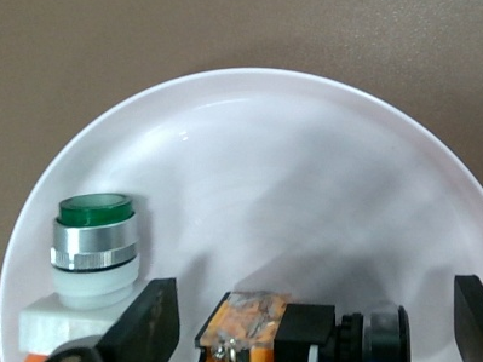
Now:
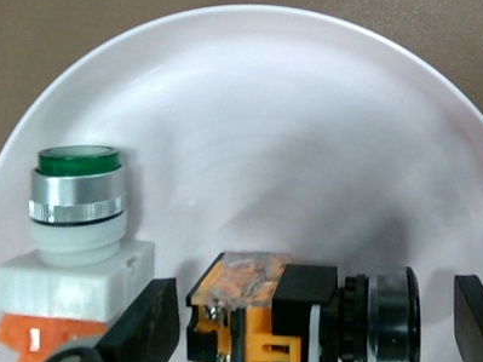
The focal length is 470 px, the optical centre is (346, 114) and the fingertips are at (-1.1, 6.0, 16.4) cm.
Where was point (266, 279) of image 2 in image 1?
[269, 319]
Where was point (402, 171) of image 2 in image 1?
[392, 212]
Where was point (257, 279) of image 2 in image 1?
[260, 319]
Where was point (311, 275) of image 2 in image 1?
[310, 315]
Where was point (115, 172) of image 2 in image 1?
[129, 220]
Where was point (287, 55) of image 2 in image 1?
[284, 109]
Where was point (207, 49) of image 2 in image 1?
[212, 104]
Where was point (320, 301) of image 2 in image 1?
[318, 341]
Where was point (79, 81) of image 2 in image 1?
[95, 137]
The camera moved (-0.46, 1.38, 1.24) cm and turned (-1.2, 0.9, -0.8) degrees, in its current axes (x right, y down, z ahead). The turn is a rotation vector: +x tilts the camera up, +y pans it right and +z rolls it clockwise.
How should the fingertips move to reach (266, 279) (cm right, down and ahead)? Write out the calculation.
In image 1: (269, 319)
Lens distortion: small
Corrected for the turn = (269, 319) rotated by (1.2, -0.9, 0.8) degrees = (259, 307)
Disparity in y = 307 − 279 = 28 px
Pixels from centre = 307 − 114 = 193 px
Depth = (focal length × move down − pixels from centre × move ahead) / disparity = (470 × 1.38 − 193 × 1.24) / 28 = (648.6 − 239.32) / 28 = 409.28 / 28 = 14.6 cm
Right of the camera = (x − centre x) × depth / focal length = (266 − 346) × 14.6 / 470 = -2.5 cm
Down from the camera = (y − centre y) × depth / focal length = (279 − 114) × 14.6 / 470 = 5.1 cm
From the fingertips = (right, down, depth) − fingertips = (-2.5, 5.1, 14.6) − (-1.1, 6.0, 16.4) = (-1.4, -0.9, -1.8) cm
Between the fingers? maybe
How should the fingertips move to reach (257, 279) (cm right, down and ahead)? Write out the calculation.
In image 1: (260, 319)
Lens distortion: small
Corrected for the turn = (260, 319) rotated by (1.2, -0.9, 0.8) degrees = (250, 307)
Disparity in y = 307 − 279 = 28 px
Pixels from centre = 307 − 114 = 193 px
Depth = (focal length × move down − pixels from centre × move ahead) / disparity = (470 × 1.38 − 193 × 1.24) / 28 = (648.6 − 239.32) / 28 = 409.28 / 28 = 14.6 cm
Right of the camera = (x − centre x) × depth / focal length = (257 − 346) × 14.6 / 470 = -2.8 cm
Down from the camera = (y − centre y) × depth / focal length = (279 − 114) × 14.6 / 470 = 5.1 cm
From the fingertips = (right, down, depth) − fingertips = (-2.8, 5.1, 14.6) − (-1.1, 6.0, 16.4) = (-1.7, -0.9, -1.8) cm
Between the fingers? maybe
